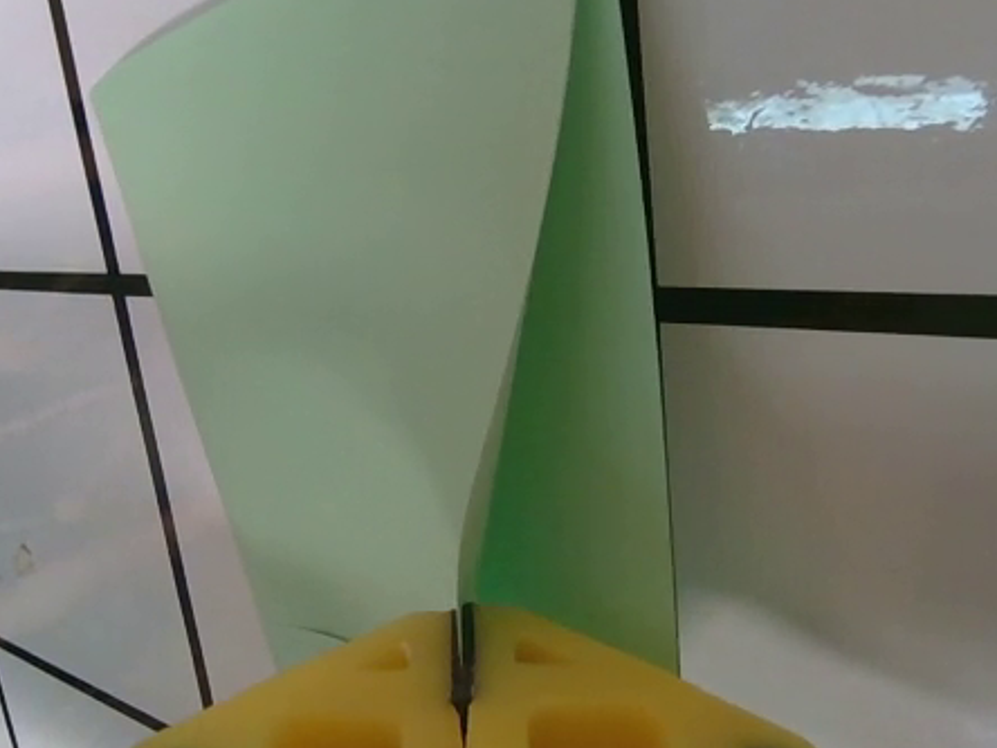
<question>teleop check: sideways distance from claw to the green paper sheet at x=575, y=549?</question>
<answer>14 millimetres to the right</answer>
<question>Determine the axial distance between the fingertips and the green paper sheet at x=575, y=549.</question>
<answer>19 millimetres</answer>
